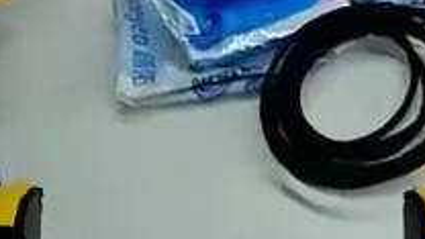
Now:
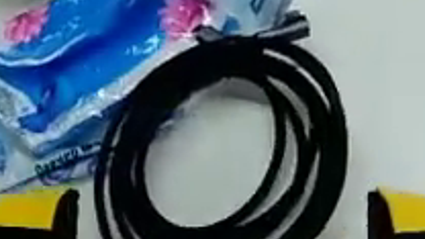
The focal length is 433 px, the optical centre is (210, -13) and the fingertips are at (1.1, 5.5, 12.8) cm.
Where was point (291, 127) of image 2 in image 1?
[420, 79]
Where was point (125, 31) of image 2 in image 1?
out of view
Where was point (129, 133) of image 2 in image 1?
[293, 60]
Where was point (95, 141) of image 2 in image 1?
[254, 65]
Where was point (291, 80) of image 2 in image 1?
out of view
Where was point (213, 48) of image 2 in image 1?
[367, 9]
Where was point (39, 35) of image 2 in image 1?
out of view
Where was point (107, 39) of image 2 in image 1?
out of view
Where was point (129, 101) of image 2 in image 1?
[293, 38]
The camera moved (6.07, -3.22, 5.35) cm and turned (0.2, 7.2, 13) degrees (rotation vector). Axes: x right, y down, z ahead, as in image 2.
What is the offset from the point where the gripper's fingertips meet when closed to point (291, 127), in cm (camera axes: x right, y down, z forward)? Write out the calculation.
Same point in image 1: (420, 79)
Lens distortion: large, but it mostly cancels out here
With the camera's turn undone = (420, 79) rotated by (-0.2, -7.2, -13) degrees = (371, 35)
Disparity in y = 35 − 127 = -92 px
Pixels from centre = 35 − (-13) = 48 px
Depth = (focal length × move down − pixels from centre × move ahead) / disparity = (433 × (-3.22) − 48 × 5.35) / (-92) = (-1394.26 − 256.8) / (-92) = -1651.06 / (-92) = 17.9 cm
Right of the camera ≈ 3.5 cm
Down from the camera ≈ 6.1 cm
From the fingertips = (right, down, depth) − fingertips = (3.5, 6.1, 17.9) − (1.1, 5.5, 12.8) = (2.4, 0.6, 5.1) cm
Between the fingers? no
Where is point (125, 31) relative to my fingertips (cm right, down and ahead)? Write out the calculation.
Same point in image 1: out of view, so can't triangulate
Depth by eye ≈ 23.2 cm
Right of the camera = (x − centre x) × depth / focal length = (125 − 210) × 23.2 / 433 = -4.6 cm
Down from the camera = (y − centre y) × depth / focal length = (31 − (-13)) × 23.2 / 433 = 2.4 cm
From the fingertips = (right, down, depth) − fingertips = (-4.6, 2.4, 23.2) − (1.1, 5.5, 12.8) = (-5.7, -3.1, 10.4) cm
Between the fingers? no
